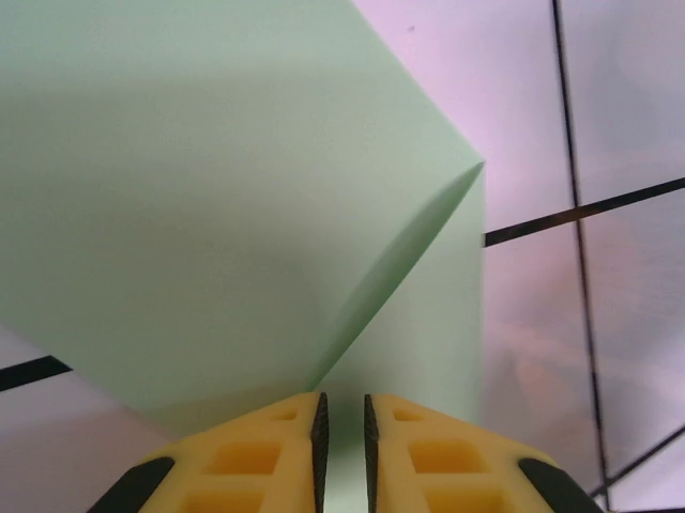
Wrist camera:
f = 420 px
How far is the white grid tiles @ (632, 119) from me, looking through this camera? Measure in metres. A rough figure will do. ~0.15 metres.
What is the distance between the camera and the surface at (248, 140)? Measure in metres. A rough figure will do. ~0.09 metres.
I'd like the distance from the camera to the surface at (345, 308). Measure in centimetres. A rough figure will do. ~10 centimetres.
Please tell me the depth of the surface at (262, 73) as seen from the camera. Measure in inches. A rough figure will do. ~4 inches.
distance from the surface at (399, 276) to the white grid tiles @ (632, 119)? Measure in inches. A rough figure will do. ~4 inches.
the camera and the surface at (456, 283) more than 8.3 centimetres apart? Yes.
